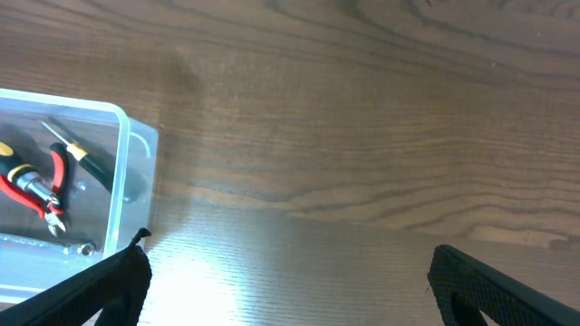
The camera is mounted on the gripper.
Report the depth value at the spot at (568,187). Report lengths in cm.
Roughly 35.6 cm
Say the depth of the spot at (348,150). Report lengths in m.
Roughly 0.358 m
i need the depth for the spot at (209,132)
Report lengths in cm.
Roughly 35.9 cm
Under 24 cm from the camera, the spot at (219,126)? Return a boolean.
False
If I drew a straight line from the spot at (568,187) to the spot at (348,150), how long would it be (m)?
Roughly 0.273 m
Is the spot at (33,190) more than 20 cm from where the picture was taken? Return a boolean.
True
